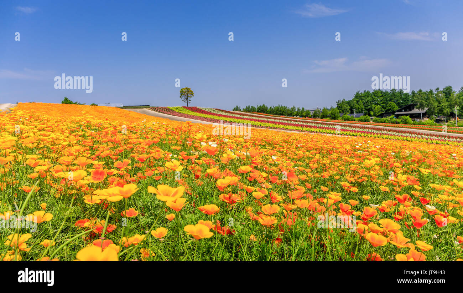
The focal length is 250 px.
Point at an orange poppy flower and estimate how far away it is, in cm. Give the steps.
Position in the image: (166, 192)
Edge pixels: (147, 191), (183, 193)
Size in pixels = √((183 - 147)² + (193 - 191)²) = 36 px
Physical size ≈ 6.2 cm
Distance = focal length · physical size / size in pixels = 250 · 6.2 / 36 = 43.1 cm
